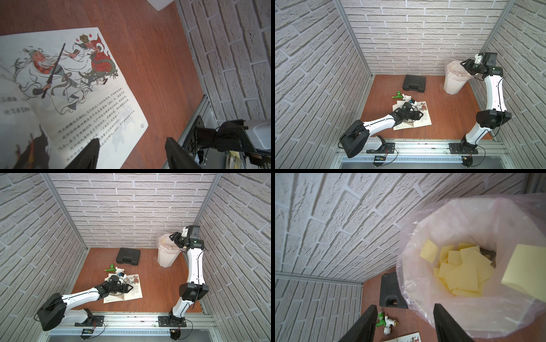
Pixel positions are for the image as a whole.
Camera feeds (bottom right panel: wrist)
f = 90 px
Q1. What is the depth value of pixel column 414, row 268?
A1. 236 mm

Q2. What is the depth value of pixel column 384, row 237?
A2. 455 mm

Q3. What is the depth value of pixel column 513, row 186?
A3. 317 mm

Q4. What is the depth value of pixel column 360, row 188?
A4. 271 mm

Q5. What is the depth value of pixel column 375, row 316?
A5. 93 mm

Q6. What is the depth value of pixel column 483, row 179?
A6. 290 mm

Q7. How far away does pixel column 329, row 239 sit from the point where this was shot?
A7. 423 mm

